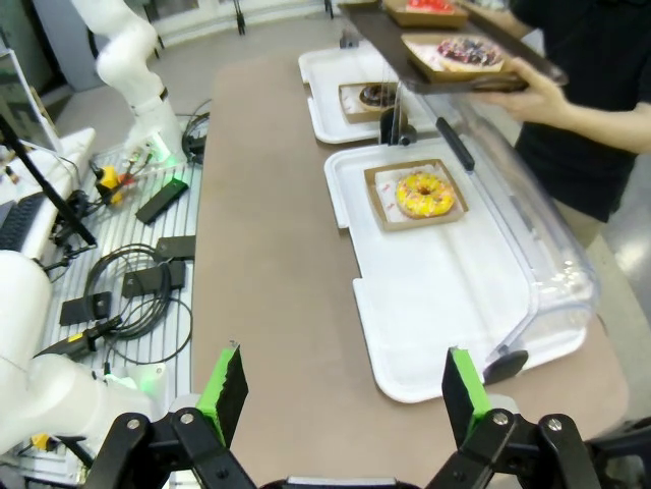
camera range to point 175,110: 105.2 in
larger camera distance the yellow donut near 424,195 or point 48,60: Point 48,60
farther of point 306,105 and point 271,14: Point 271,14
